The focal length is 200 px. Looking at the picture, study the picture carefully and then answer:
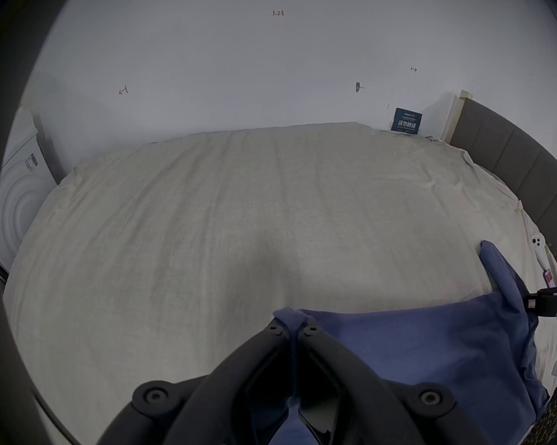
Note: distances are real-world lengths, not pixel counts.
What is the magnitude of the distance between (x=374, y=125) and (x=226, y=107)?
0.659 metres

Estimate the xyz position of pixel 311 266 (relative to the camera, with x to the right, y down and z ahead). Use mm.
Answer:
(46, 62, 268)

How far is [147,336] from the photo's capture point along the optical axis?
190 mm

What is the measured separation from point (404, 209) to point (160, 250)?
1.544ft

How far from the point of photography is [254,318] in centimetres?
21.7

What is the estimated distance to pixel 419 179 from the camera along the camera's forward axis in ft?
1.441

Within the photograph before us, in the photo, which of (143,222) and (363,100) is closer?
(143,222)

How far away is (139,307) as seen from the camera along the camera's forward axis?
21.6cm

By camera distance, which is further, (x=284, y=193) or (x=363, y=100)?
(x=363, y=100)

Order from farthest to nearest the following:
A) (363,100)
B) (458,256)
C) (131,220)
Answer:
(363,100) > (131,220) > (458,256)

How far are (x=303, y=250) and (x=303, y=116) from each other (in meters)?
0.668

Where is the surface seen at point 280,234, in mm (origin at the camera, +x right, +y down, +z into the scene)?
(3, 19, 308)

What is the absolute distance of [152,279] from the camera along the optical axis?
248 mm

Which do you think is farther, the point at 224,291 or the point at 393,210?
the point at 393,210

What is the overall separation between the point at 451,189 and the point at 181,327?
0.696m

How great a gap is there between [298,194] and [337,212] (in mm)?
84

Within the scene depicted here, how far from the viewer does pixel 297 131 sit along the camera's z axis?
2.126 ft

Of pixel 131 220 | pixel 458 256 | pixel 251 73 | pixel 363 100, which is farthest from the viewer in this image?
pixel 363 100

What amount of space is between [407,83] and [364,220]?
82.3 cm

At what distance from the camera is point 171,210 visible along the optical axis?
1.150 feet

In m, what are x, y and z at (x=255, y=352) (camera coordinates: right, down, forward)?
(-0.011, 0.055, 0.070)

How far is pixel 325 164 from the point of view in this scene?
0.471 metres

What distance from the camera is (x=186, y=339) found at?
19.4 cm
